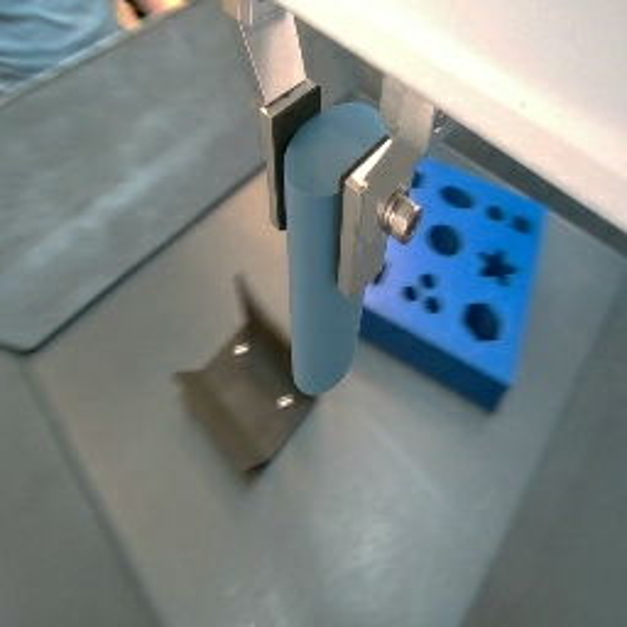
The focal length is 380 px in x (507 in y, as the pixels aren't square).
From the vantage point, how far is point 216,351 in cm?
47.1

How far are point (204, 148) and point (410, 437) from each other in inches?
16.86

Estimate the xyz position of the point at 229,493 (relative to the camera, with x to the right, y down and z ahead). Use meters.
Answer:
(-0.080, 0.140, 0.394)

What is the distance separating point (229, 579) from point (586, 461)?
13.86 inches

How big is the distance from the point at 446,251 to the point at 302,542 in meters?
0.329

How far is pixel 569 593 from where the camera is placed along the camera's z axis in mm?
297

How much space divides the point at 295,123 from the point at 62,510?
379 millimetres

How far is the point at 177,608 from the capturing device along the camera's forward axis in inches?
13.70

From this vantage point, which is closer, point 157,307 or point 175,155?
point 157,307

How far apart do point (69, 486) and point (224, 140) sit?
41.0cm

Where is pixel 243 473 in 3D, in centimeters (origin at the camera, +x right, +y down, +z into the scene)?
(-6.6, 12.7, 40.3)

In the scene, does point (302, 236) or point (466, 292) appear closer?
point (302, 236)

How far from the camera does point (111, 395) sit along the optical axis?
44.8cm

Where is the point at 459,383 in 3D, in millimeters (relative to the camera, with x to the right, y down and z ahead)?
(170, 59, 425)

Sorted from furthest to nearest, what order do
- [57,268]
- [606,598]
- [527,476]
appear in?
1. [57,268]
2. [527,476]
3. [606,598]

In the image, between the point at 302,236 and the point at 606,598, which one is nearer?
the point at 302,236

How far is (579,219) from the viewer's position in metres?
0.544

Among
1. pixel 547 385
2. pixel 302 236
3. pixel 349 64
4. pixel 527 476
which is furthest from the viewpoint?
pixel 349 64

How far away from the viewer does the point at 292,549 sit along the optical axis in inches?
14.51

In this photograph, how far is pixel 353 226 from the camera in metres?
0.114

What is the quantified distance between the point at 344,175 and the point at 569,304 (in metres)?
0.496

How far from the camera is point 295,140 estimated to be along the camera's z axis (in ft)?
0.426

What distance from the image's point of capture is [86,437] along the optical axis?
1.393 ft
